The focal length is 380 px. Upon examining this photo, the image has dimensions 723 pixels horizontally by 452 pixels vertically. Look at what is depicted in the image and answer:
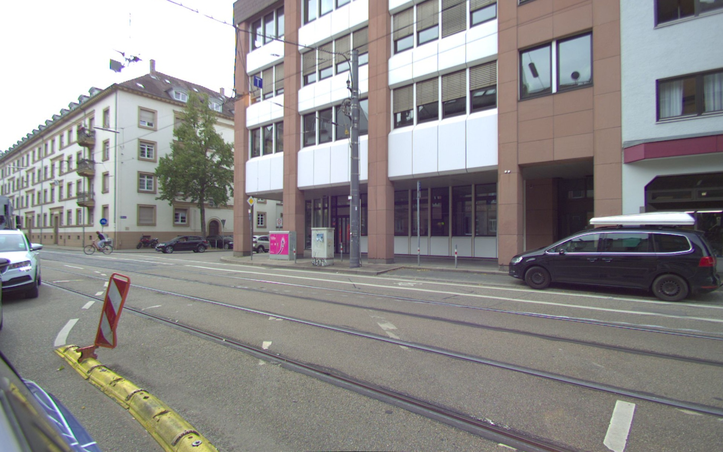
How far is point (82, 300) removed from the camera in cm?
833

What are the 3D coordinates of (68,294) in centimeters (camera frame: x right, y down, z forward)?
(-699, 166, 915)

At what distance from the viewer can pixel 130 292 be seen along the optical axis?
31.3 ft

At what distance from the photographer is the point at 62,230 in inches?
1817

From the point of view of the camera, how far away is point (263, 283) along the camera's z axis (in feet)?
37.2

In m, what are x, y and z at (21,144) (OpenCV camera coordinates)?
(-55.88, -12.97, 62.83)

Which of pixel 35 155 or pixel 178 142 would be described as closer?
pixel 178 142

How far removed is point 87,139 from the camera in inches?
1539

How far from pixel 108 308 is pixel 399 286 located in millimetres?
7175

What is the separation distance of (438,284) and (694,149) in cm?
770

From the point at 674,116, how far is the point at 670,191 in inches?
167

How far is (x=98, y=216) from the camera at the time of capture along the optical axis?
38.8m

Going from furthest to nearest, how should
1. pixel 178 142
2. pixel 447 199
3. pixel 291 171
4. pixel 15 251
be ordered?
pixel 178 142
pixel 291 171
pixel 447 199
pixel 15 251

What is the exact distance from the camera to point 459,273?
46.3 feet

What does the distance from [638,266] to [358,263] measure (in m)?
9.49

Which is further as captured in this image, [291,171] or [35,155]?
[35,155]

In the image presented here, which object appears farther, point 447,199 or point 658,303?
point 447,199

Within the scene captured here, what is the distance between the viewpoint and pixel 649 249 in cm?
901

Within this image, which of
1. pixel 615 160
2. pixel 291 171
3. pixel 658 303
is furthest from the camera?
pixel 291 171

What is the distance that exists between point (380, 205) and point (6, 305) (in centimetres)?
1265

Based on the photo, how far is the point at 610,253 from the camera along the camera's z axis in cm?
947

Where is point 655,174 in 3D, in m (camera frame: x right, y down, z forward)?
(8.75, -1.41, 10.97)

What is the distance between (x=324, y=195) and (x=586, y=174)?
45.4 feet
